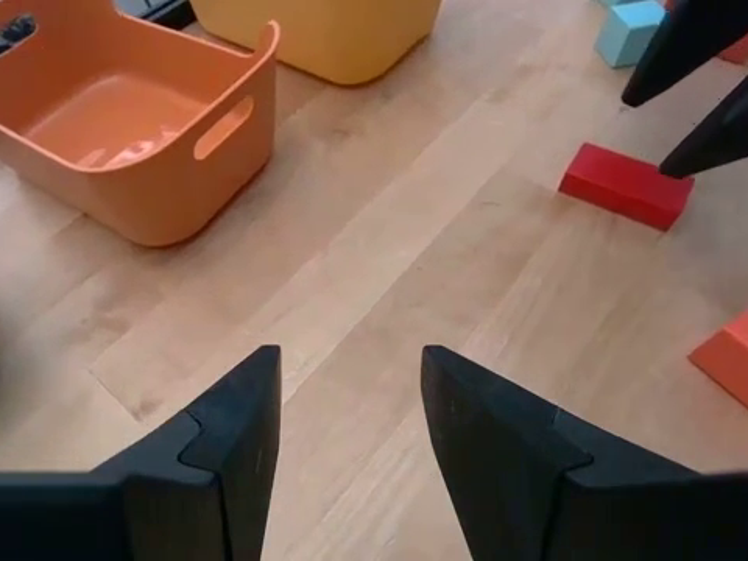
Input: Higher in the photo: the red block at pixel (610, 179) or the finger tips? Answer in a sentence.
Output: The red block at pixel (610, 179) is higher in the photo.
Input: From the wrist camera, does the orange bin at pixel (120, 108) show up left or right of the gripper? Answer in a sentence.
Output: Pretty sure it's left.
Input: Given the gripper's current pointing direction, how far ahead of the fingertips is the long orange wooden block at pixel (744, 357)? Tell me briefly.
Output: 3.5 inches more.
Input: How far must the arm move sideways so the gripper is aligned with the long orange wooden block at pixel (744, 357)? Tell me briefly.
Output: From here, 6.8 inches to the right.
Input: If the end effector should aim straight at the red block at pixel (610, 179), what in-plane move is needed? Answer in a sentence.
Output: The offset is 6.3 inches to the right and 0.6 inches up.
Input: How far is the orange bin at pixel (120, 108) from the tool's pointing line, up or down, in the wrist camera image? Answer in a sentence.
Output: Offset is 2.0 inches up.
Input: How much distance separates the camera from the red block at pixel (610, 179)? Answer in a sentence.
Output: It's roughly 10.9 inches from the lens.
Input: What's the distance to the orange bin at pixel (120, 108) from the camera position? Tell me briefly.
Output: Looks like 14.8 inches.
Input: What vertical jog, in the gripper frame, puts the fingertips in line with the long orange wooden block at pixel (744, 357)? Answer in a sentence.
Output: The up/down move of the end effector in its own frame that lines it up with the long orange wooden block at pixel (744, 357) is 1.7 inches down.
